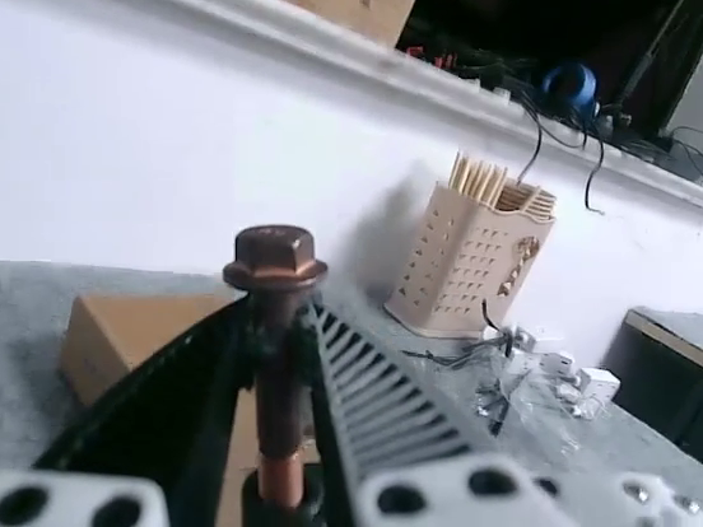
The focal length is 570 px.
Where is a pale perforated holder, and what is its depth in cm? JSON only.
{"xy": [471, 259], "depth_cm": 59.3}
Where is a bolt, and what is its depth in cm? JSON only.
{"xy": [276, 363], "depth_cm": 11.1}
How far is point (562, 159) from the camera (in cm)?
76.6
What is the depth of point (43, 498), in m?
0.07
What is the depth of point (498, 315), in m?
0.65
